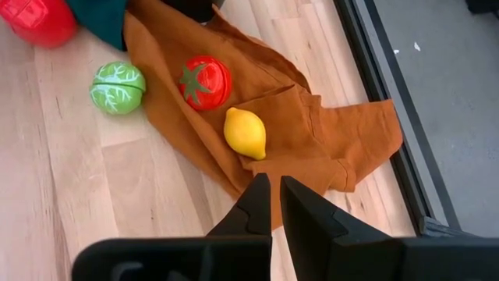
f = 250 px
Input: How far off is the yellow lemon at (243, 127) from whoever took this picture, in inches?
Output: 10.2 in.
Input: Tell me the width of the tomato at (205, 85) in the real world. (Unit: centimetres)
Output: 5.2 cm.
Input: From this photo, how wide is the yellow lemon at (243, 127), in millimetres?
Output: 43 mm.
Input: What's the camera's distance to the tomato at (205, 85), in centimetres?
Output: 24.4 cm.
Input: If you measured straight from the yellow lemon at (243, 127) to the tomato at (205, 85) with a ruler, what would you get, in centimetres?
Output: 5.6 cm.
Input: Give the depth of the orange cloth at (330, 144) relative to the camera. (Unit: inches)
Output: 12.4 in.
